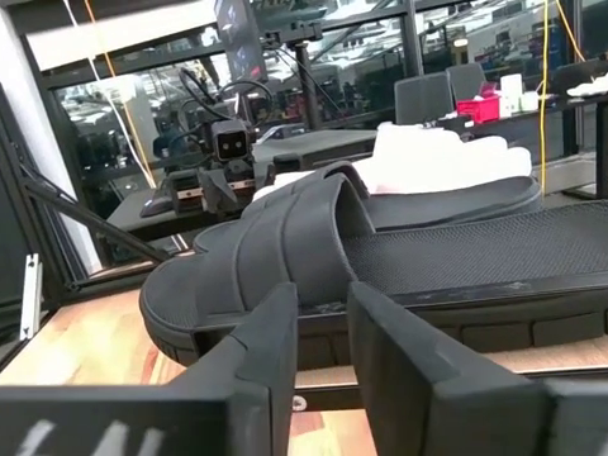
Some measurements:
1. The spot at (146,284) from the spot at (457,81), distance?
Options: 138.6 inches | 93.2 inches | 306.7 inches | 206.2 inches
138.6 inches
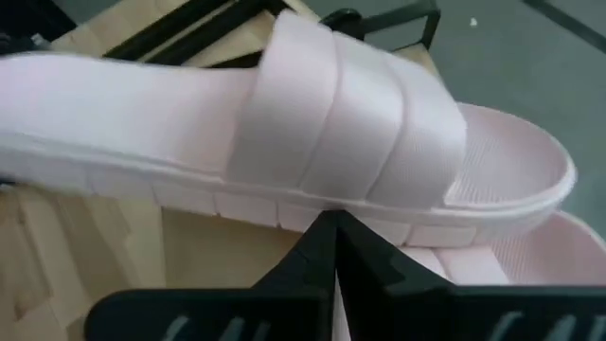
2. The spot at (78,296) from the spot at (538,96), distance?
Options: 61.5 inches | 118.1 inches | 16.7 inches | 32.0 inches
61.5 inches
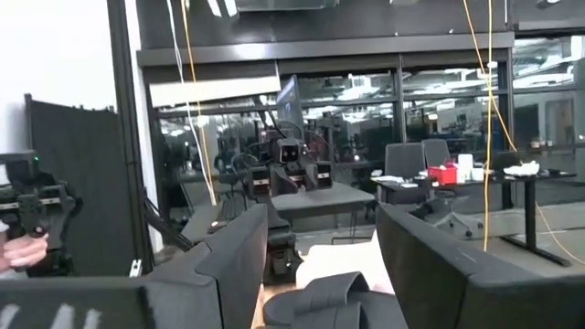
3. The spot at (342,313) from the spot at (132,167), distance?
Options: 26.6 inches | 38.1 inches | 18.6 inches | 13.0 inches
26.6 inches
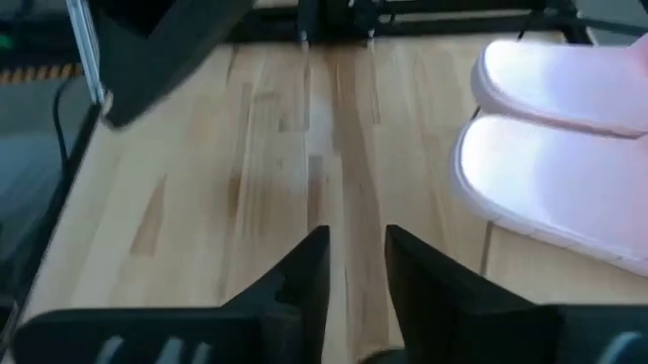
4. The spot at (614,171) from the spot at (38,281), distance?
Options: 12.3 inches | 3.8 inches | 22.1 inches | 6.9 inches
22.1 inches
